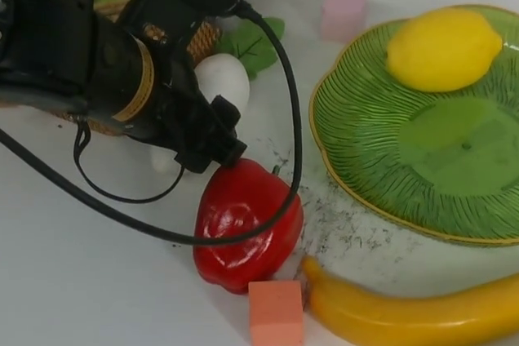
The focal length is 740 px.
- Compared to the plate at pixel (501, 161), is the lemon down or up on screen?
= up
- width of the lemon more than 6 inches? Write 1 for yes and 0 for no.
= 0
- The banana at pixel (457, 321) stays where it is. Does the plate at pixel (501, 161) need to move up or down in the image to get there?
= down
